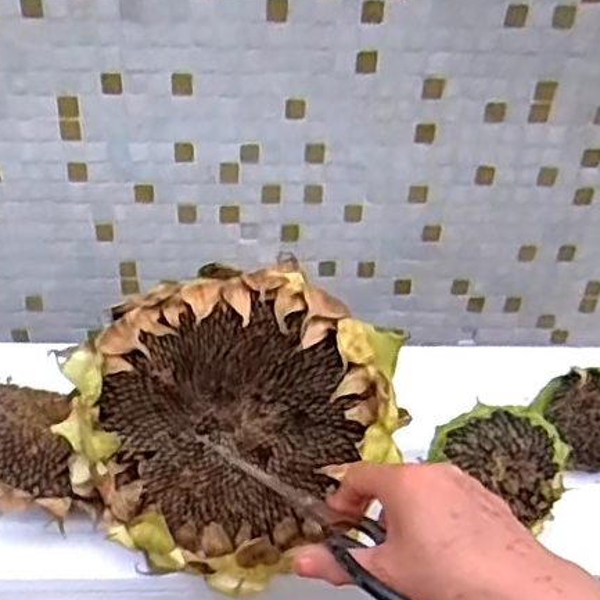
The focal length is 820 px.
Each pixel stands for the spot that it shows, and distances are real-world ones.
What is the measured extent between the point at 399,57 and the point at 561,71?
152 mm

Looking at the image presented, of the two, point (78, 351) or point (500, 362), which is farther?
point (500, 362)

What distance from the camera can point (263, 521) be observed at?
529 mm

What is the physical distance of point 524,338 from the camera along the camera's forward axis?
96.5cm

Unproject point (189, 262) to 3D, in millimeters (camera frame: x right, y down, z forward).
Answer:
(-120, -38, 884)

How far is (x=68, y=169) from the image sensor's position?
2.690 ft

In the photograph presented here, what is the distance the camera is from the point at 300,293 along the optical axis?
1.828ft

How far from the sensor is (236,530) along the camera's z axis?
526mm

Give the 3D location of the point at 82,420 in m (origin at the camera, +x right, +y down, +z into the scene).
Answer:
(-0.148, 0.082, 0.541)

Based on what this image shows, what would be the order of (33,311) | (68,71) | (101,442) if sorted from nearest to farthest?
(101,442) < (68,71) < (33,311)

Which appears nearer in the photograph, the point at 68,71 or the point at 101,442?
the point at 101,442

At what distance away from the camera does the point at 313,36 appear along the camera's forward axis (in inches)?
30.75

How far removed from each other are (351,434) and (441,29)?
0.419 metres

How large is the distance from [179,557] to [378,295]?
47.0 cm

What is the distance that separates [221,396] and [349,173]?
0.363 metres

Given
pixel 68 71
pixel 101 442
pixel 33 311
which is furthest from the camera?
pixel 33 311

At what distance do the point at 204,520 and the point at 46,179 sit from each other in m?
0.438

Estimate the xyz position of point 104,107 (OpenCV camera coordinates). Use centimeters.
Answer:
(-18.6, -17.9, 79.6)

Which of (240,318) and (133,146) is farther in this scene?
(133,146)

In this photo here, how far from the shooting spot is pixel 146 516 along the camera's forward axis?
518mm

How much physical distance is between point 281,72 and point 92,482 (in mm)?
433

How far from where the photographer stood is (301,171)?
0.843 metres

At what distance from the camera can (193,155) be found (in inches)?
32.65
